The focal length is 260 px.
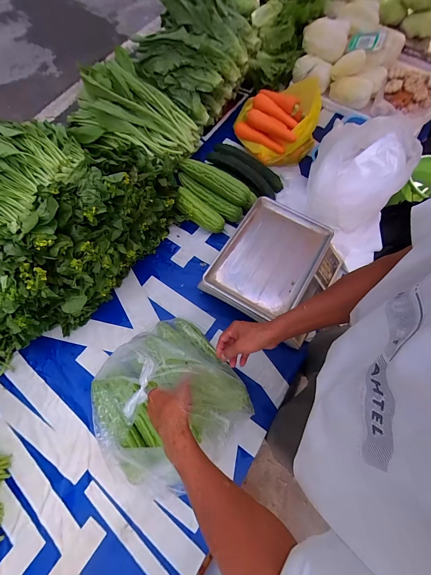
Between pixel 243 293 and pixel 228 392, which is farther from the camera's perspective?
pixel 243 293

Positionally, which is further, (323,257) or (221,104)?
(221,104)

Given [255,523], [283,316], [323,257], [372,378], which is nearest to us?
[372,378]

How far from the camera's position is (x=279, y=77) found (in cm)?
111.9

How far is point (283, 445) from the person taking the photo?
557mm

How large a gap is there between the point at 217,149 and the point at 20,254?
722mm

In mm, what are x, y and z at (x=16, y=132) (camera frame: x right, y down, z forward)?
(-578, -452, 749)

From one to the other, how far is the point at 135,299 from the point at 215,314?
0.811 feet

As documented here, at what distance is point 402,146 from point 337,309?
686 millimetres

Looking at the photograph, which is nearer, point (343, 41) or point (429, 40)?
point (343, 41)

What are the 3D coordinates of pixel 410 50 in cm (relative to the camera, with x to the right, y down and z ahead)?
(89.4, -108.6, 117.8)

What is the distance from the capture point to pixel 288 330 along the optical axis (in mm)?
469

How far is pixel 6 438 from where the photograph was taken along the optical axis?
0.627 m

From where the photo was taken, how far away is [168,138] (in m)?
0.873

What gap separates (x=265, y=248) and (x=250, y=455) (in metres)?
0.534

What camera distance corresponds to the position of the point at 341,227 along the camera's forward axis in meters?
0.766

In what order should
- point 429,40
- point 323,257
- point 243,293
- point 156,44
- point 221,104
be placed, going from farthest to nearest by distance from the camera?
point 429,40 > point 221,104 > point 156,44 > point 323,257 > point 243,293

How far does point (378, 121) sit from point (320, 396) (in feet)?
2.781

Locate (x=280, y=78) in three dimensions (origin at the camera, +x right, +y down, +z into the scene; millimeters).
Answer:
(286, -915, 1126)

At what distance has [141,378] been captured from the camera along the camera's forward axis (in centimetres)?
52.7

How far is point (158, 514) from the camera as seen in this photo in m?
0.578

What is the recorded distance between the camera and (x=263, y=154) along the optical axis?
96.3cm

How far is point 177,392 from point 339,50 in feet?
4.574
